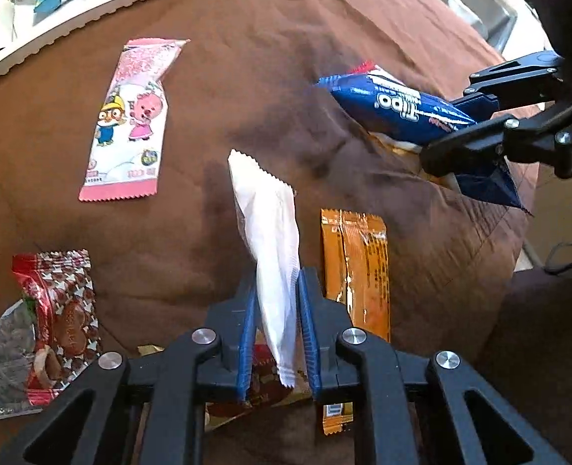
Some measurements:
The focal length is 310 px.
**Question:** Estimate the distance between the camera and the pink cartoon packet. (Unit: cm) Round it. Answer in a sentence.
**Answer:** The pink cartoon packet sits about 15 centimeters away.

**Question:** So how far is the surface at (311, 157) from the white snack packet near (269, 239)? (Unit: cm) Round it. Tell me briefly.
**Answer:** approx 9 centimeters

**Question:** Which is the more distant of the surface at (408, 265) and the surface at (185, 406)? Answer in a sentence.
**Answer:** The surface at (408, 265) is farther.

